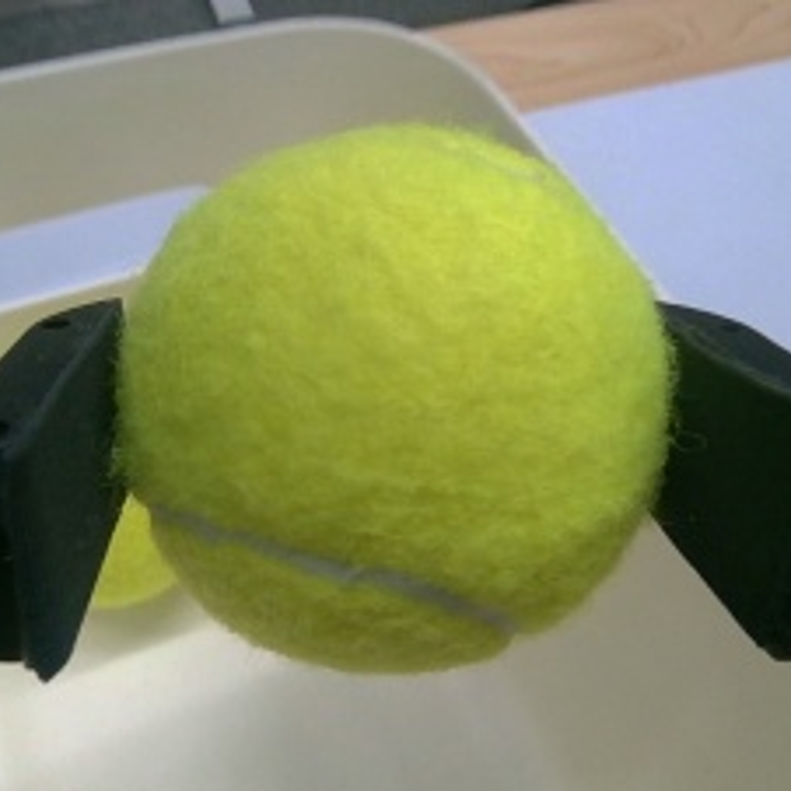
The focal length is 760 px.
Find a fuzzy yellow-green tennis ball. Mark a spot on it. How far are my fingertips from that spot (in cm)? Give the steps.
Where the fingertips would meet: at (365, 387), depth ≈ 10.8 cm
Fuzzy yellow-green tennis ball: at (397, 358), depth ≈ 8.2 cm
Forward = object depth - fingertip depth = 8.2 - 10.8 = -2.6 cm
Right of the fingertips ≈ 0.2 cm
Down from the fingertips ≈ -0.2 cm
Distance = sqrt(forward^2 + right^2 + down^2) = sqrt((-2.6)^2 + 0.2^2 + (-0.2)^2) = 2.6 cm
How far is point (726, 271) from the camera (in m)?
0.327
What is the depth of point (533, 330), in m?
0.083
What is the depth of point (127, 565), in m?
0.211
